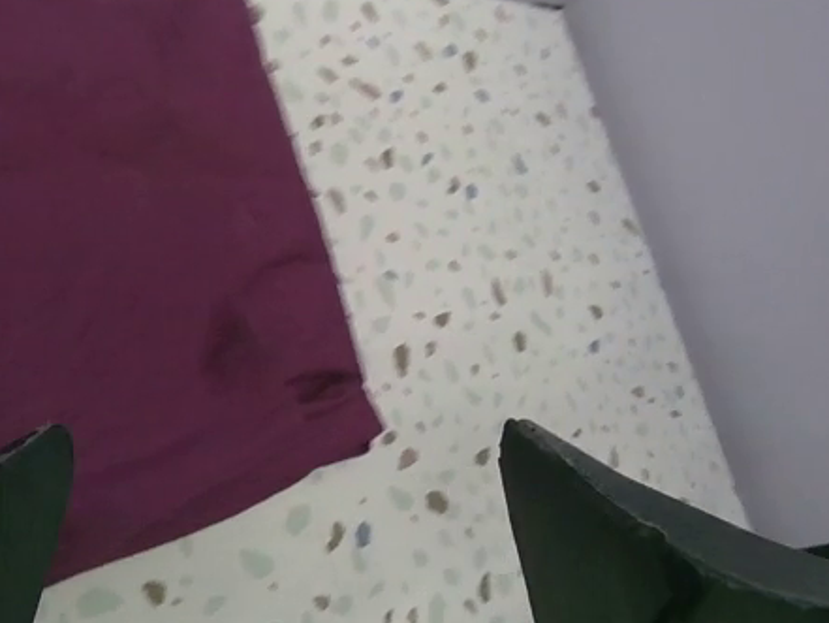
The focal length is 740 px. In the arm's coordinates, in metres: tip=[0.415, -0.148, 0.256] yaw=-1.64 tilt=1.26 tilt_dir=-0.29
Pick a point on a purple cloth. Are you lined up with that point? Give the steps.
Purple cloth: pixel (115, 273)
Where the gripper would land if it went straight down: (1, 509)
Offset right in the picture ~ 0.040 m
Offset up in the picture ~ 0.124 m
Picture right, in the arm's axes = (cos(yaw), sin(yaw)) = (cos(-1.64), sin(-1.64)) = (-0.069, -0.998)
Picture up, in the arm's axes = (-sin(yaw), cos(yaw)) = (0.998, -0.069)
Move = offset right * picture right + offset up * picture up = 0.040 * (-0.069, -0.998) + 0.124 * (0.998, -0.069) = (0.121, -0.048) m
New position = tip + move = (0.415, -0.148) + (0.121, -0.048) = (0.536, -0.196) m
Distance to move = sqrt(0.121**2 + (-0.048)**2) = 0.130 m
Lined up (within 0.02 m)? 0.130 >= 0.02, so no
